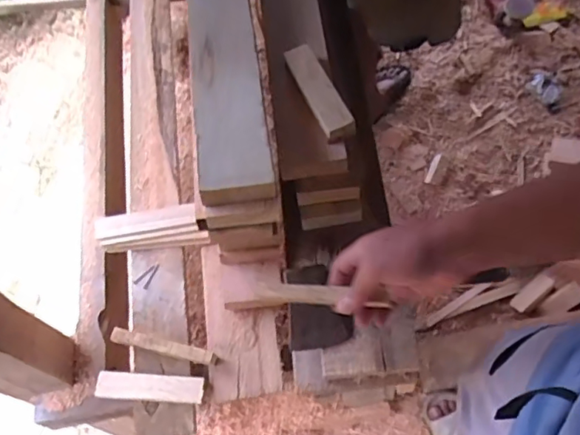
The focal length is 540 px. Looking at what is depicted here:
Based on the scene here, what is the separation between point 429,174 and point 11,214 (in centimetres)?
170.9

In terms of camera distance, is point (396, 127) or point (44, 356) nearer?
point (44, 356)

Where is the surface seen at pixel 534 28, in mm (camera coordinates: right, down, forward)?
(772, -597, 1704)

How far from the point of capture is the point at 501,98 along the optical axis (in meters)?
1.656

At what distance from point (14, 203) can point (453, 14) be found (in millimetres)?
1860

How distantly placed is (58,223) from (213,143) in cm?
173.0

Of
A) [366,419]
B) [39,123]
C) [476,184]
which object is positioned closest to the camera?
[366,419]

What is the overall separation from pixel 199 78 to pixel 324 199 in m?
0.211

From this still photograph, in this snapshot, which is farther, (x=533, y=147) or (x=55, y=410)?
(x=533, y=147)

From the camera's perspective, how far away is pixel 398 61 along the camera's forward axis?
5.554 feet

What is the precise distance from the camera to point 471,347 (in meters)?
1.280

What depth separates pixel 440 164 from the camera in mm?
1584

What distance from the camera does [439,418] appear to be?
124.4 centimetres

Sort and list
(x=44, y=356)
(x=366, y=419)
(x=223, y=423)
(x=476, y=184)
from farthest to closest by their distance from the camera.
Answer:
1. (x=476, y=184)
2. (x=366, y=419)
3. (x=223, y=423)
4. (x=44, y=356)

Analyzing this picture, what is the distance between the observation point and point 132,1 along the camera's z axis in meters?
1.049

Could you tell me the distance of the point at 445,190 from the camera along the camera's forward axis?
155.3cm

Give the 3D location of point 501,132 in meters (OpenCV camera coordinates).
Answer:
(0.628, -0.253, 1.599)

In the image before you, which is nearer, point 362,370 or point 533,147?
point 362,370

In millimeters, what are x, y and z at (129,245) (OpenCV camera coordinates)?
(-229, 39, 768)

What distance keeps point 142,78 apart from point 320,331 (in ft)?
1.861

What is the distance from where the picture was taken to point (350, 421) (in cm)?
126.4

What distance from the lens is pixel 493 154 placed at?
157.6 centimetres

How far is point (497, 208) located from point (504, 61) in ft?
4.591
